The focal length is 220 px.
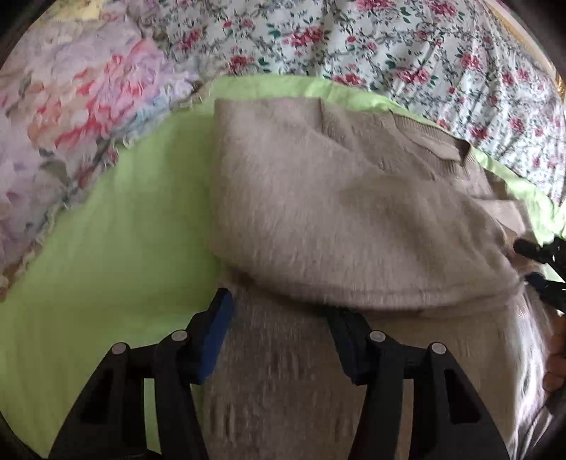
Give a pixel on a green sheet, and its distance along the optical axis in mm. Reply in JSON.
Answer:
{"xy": [124, 248], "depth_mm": 117}

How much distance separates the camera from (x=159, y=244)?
0.122 m

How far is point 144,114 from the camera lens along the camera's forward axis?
0.540ft

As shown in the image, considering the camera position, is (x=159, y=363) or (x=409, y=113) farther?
(x=409, y=113)

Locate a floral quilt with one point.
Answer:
(389, 46)

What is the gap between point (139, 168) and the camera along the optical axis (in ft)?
0.516

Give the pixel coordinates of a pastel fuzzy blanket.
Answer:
(71,106)

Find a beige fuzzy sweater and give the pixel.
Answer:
(354, 212)

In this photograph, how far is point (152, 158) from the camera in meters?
0.164

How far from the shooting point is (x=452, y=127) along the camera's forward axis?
9.96 inches

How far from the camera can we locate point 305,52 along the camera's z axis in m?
0.228

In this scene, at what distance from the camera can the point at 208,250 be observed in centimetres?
12.3

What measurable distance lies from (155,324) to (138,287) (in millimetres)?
25

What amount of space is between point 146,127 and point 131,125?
0.019m

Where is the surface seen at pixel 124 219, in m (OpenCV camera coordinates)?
(-0.114, -0.013, 0.129)

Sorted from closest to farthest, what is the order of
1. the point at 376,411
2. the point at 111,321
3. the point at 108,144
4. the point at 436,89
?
the point at 376,411
the point at 111,321
the point at 108,144
the point at 436,89

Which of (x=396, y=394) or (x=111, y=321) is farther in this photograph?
(x=111, y=321)

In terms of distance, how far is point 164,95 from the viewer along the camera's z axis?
0.571ft

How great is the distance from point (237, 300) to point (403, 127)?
0.969 ft

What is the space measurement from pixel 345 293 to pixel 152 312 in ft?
0.320

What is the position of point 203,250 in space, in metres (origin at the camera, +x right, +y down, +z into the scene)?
(-0.045, 0.007, 0.123)
